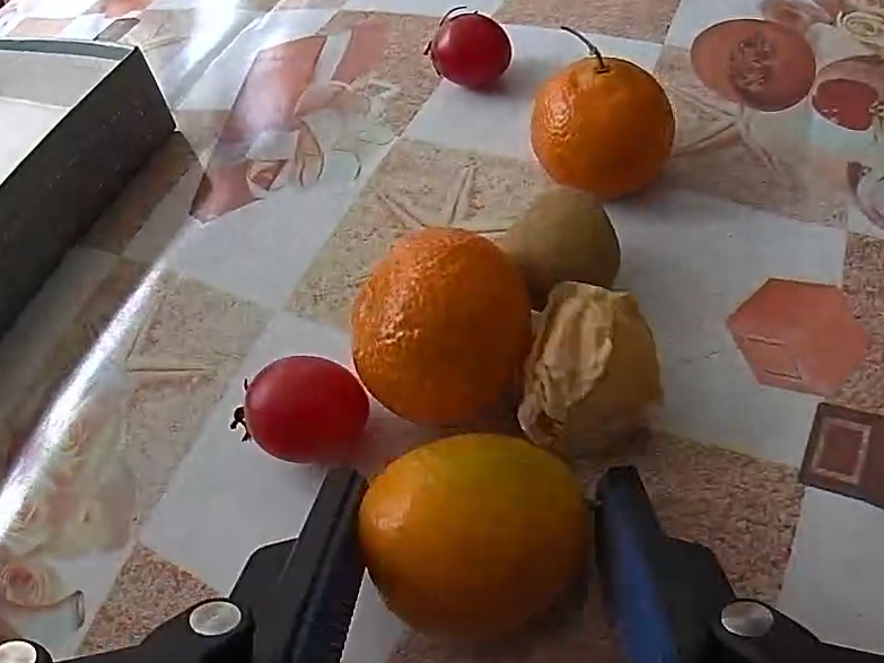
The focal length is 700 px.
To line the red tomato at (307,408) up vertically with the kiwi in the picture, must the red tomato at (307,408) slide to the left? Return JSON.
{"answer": "no"}
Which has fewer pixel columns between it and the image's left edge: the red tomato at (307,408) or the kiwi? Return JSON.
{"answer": "the red tomato"}
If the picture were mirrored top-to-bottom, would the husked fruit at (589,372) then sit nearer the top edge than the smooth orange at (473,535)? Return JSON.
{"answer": "no"}
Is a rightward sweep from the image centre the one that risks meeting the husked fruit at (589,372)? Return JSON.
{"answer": "yes"}
